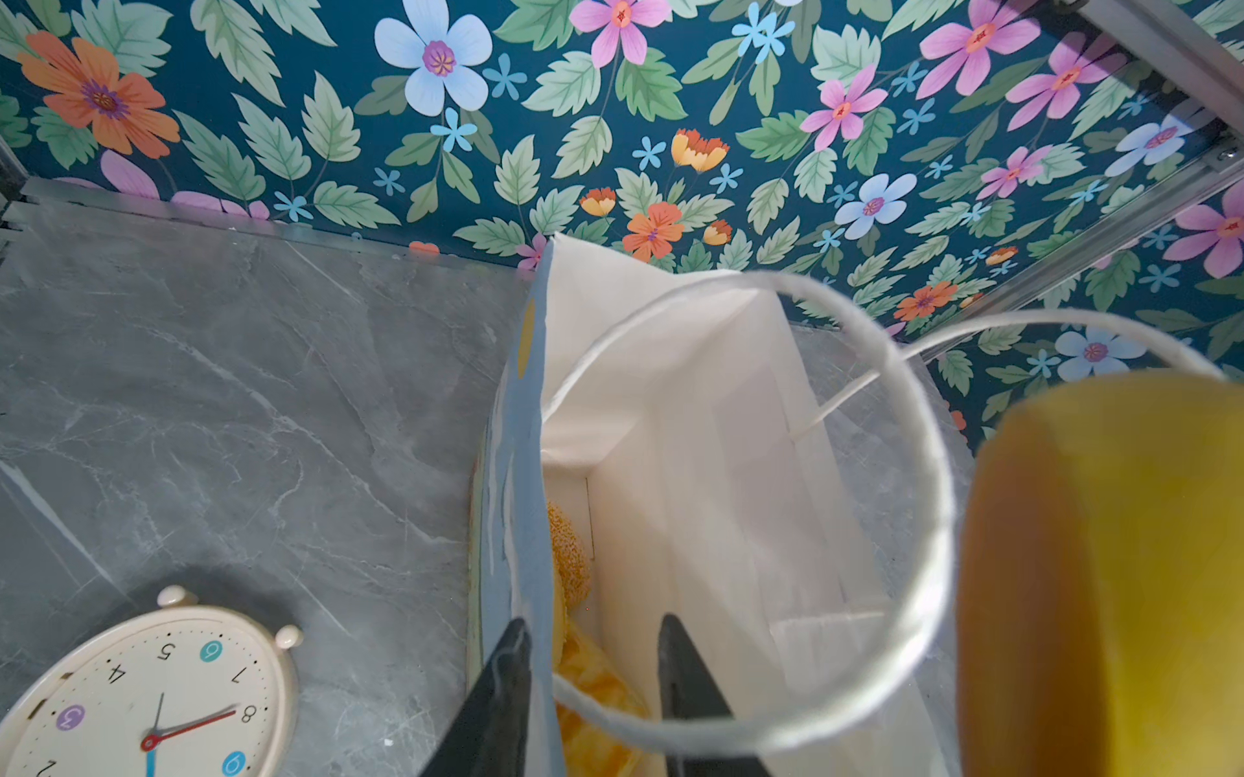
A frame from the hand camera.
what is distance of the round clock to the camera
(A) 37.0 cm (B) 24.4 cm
B
